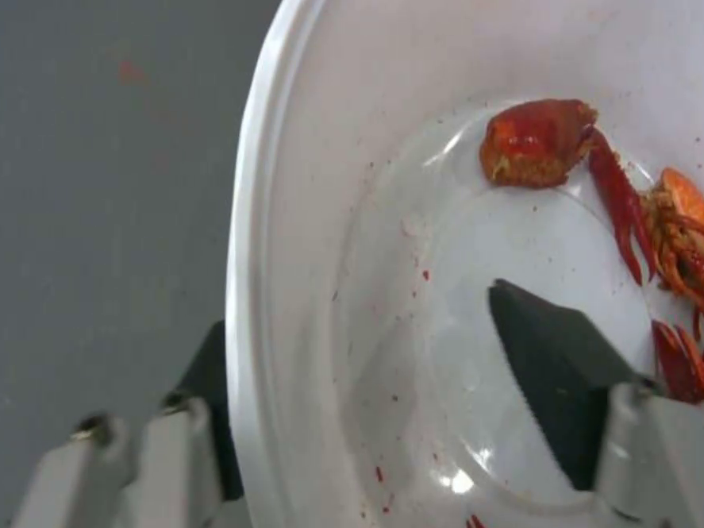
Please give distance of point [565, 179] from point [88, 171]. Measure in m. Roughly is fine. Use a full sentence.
A string stretched from point [565, 179] to point [88, 171] would measure 0.23 meters.
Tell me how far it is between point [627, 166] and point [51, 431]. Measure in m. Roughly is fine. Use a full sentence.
Point [627, 166] and point [51, 431] sit about 0.28 meters from each other.
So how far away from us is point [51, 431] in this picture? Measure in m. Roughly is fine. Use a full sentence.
The image puts point [51, 431] at a depth of 0.15 meters.
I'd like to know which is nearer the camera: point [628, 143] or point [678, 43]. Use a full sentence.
When point [628, 143] and point [678, 43] are compared by distance to the camera, the closer is point [678, 43].
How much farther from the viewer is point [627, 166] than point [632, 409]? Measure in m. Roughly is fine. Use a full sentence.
From the viewpoint, point [627, 166] is farther than point [632, 409] by approximately 0.12 meters.
